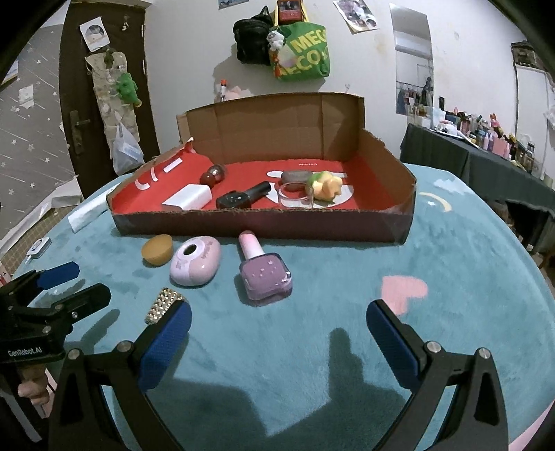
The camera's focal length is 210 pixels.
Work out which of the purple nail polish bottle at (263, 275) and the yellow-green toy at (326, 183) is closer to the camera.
The purple nail polish bottle.
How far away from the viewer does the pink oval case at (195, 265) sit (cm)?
Approximately 16.1 cm.
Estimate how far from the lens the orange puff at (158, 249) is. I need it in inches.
Approximately 7.5 in.
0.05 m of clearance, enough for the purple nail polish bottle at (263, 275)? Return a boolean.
True
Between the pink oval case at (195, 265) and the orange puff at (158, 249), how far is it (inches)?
Approximately 2.5 in.
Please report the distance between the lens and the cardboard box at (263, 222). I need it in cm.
Approximately 19.2 cm.
